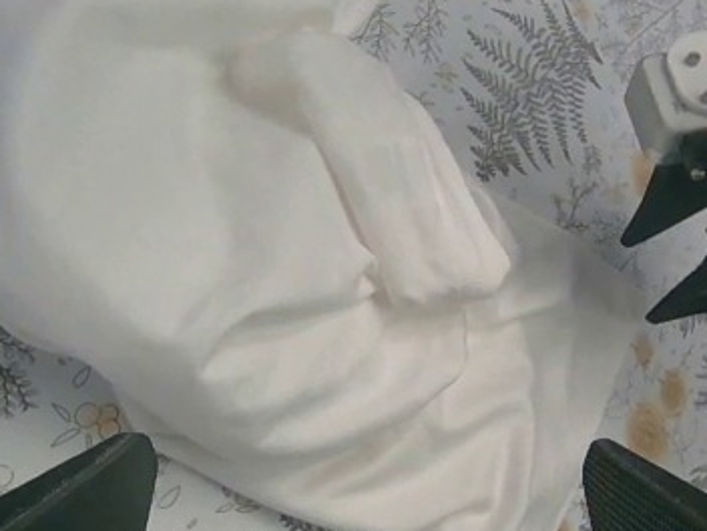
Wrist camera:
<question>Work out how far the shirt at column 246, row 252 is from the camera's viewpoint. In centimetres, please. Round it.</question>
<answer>About 26cm</answer>
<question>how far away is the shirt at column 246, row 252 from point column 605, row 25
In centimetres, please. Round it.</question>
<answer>About 38cm</answer>
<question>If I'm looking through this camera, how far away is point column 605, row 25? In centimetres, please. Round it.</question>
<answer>About 54cm</answer>
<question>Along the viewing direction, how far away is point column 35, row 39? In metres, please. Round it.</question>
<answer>About 0.24m</answer>
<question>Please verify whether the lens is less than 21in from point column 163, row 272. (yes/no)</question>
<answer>Yes</answer>
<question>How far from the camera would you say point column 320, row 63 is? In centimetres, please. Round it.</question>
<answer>About 30cm</answer>
